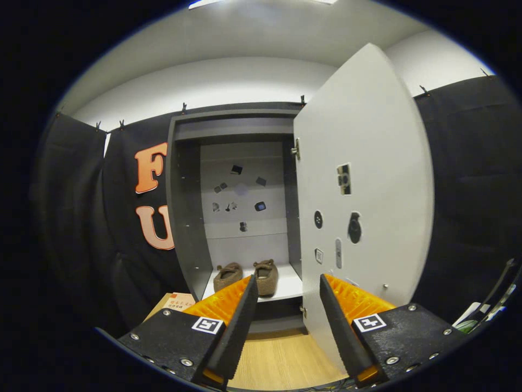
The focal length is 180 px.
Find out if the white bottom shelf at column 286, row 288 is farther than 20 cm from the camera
Yep.
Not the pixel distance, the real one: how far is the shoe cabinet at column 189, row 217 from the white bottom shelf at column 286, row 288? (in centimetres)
~40.5 cm.
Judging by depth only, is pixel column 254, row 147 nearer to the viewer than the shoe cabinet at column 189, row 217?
Nope.
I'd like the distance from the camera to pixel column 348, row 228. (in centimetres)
~22.7 cm.
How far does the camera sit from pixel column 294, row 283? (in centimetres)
~53.0 cm.
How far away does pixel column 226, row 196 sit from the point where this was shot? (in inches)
~28.4 in.
